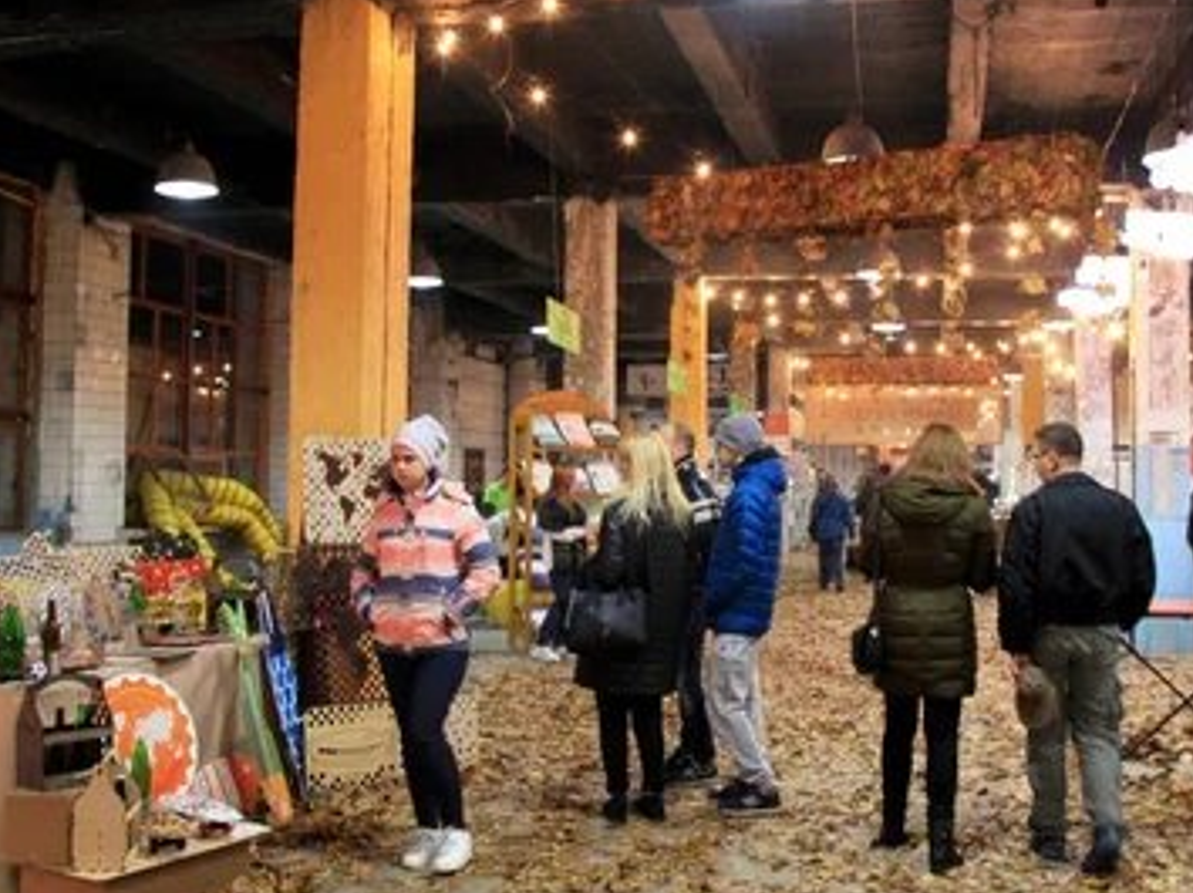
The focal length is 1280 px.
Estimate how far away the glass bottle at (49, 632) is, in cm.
493.4
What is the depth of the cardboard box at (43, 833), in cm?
440.2
